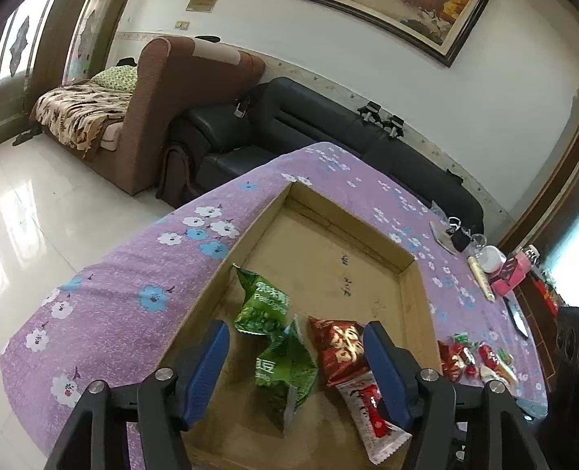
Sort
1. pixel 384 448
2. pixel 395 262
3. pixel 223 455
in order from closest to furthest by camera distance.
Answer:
1. pixel 223 455
2. pixel 384 448
3. pixel 395 262

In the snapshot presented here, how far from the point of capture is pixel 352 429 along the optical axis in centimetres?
13.8

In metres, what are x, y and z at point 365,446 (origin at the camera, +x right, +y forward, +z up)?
(0.053, 0.123, -0.147)

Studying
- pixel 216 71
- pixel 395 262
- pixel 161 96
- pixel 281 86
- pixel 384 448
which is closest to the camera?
pixel 384 448

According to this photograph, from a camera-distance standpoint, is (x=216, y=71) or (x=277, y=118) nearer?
(x=216, y=71)

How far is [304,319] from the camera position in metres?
0.202

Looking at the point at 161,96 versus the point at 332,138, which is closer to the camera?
the point at 161,96

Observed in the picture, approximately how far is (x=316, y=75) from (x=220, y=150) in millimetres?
964

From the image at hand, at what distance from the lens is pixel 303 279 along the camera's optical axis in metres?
0.240

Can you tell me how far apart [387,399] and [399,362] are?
0.015 metres

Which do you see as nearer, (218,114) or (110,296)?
(110,296)

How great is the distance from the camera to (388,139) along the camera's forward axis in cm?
143.7

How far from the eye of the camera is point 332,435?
130 millimetres

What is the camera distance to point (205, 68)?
1.055 metres

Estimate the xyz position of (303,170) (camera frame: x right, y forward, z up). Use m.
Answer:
(0.026, 0.451, 0.119)

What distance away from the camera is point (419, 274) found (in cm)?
29.8

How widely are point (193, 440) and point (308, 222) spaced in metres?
0.275

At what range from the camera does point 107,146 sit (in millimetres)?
1080

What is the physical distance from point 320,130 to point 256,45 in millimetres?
938

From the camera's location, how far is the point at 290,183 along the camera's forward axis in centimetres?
31.1

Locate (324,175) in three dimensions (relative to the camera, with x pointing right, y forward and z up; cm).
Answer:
(6.8, 48.6, 11.9)

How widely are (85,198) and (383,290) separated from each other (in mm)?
1535

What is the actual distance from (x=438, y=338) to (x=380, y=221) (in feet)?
0.800
